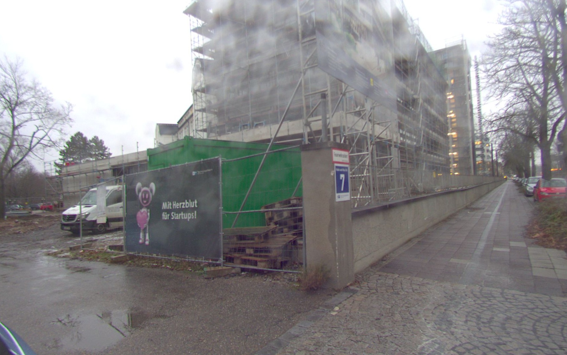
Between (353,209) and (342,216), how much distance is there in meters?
0.23

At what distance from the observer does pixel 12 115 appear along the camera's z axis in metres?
24.5

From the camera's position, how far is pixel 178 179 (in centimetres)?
654

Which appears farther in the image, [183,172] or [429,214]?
[429,214]

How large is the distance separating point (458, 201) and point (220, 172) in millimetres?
13019

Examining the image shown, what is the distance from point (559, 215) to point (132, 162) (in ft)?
110

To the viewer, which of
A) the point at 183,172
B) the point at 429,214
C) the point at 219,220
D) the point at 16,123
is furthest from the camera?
the point at 16,123

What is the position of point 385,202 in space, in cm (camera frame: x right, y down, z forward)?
(207, 49, 673)

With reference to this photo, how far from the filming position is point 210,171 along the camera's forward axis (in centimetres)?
598

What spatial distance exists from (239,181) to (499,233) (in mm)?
6999

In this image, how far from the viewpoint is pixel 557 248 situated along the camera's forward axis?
21.9 ft

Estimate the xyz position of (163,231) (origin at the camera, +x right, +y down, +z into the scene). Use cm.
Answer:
(-245, 107, 675)

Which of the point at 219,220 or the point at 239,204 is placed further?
the point at 239,204

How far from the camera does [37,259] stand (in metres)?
8.87

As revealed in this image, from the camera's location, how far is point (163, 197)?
6.84 m

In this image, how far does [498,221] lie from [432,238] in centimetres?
467

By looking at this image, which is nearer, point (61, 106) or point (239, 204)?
point (239, 204)

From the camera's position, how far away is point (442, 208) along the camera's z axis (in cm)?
1135

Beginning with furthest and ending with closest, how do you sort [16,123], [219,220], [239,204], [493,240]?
1. [16,123]
2. [239,204]
3. [493,240]
4. [219,220]

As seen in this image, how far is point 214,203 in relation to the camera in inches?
230

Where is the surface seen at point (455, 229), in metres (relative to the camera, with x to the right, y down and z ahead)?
(4.83, 1.43, 9.37)

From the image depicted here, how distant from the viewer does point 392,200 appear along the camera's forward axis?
718 cm

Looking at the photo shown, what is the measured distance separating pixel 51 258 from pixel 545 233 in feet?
41.1
